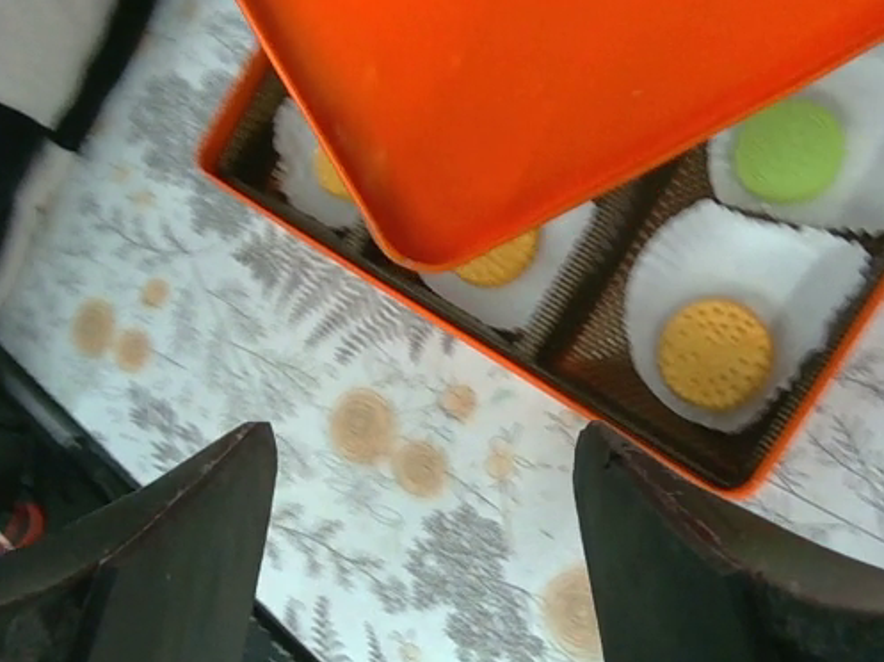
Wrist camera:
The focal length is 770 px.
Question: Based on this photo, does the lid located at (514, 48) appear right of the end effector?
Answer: yes

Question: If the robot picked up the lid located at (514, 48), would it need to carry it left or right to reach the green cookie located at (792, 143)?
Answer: right

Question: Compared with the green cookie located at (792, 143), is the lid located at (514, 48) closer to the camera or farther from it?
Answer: closer

